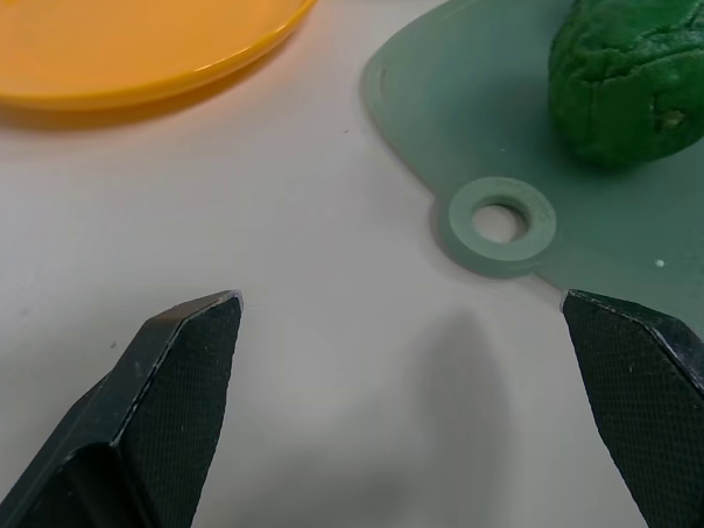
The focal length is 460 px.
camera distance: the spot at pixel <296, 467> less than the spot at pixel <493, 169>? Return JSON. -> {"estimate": true}
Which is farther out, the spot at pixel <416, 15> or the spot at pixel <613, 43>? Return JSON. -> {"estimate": "spot at pixel <416, 15>"}
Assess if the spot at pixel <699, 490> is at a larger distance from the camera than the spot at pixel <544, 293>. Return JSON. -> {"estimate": false}
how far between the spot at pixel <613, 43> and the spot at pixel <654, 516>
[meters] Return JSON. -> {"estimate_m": 0.123}
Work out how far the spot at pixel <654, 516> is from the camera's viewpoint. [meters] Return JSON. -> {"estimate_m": 0.069}
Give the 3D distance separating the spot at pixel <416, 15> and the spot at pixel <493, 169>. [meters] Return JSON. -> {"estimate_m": 0.107}
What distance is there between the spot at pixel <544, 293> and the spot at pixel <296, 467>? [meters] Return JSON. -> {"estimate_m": 0.086}
